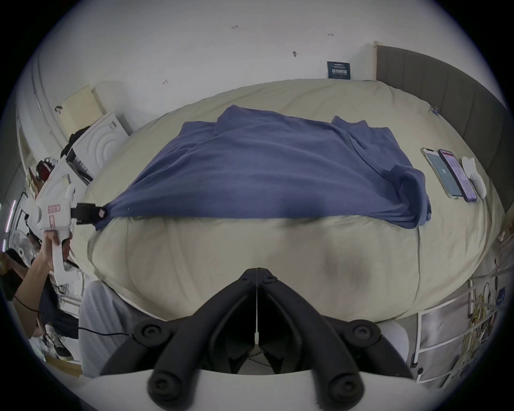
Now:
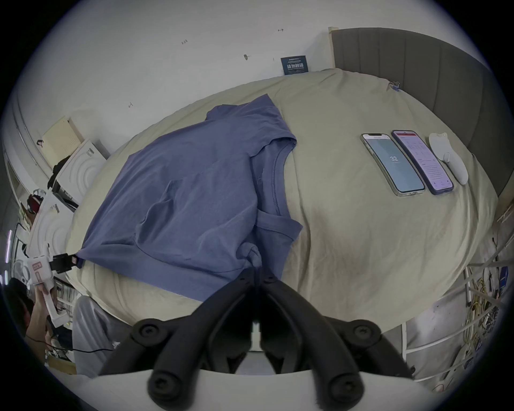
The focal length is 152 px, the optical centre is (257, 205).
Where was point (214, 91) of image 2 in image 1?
[258, 82]
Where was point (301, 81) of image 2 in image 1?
[354, 88]
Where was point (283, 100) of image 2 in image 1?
[351, 104]
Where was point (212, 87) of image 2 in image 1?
[256, 78]
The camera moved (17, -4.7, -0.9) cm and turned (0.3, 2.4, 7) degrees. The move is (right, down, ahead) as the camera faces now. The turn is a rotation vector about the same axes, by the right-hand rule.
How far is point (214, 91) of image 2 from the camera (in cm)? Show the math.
In image 1: (258, 82)
Lens distortion: too large to triangulate
Estimated depth: about 86.1 cm
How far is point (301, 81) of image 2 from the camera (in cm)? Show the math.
In image 1: (354, 88)
Lens distortion: too large to triangulate
Estimated depth: about 49.2 cm
